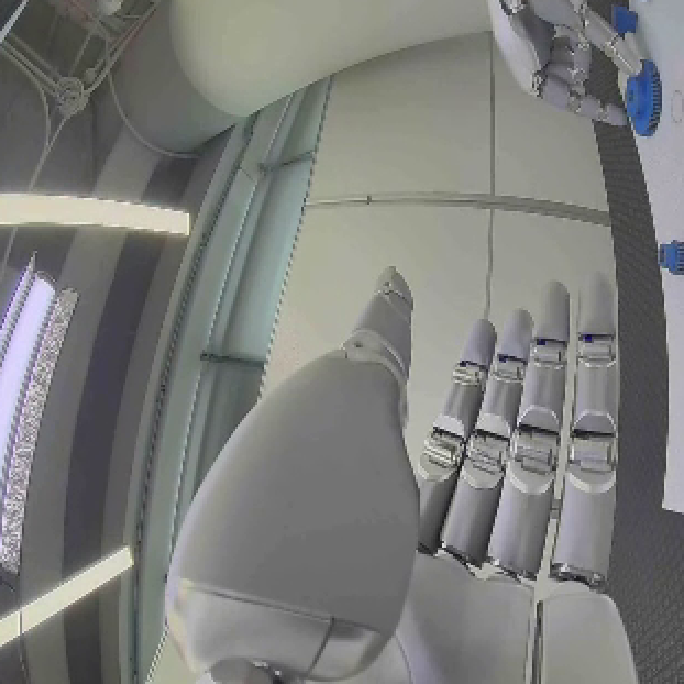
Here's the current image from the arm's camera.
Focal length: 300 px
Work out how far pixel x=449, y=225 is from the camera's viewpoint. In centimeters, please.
107.0 cm.

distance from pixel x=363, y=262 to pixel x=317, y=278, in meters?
Estimated: 0.215 m.

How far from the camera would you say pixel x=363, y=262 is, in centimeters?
Estimated at 120.7 cm.

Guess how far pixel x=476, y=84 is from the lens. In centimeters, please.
Close to 113.9 cm.

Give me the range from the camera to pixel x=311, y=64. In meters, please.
Roughly 1.341 m.

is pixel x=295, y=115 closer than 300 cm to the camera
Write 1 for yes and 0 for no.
1

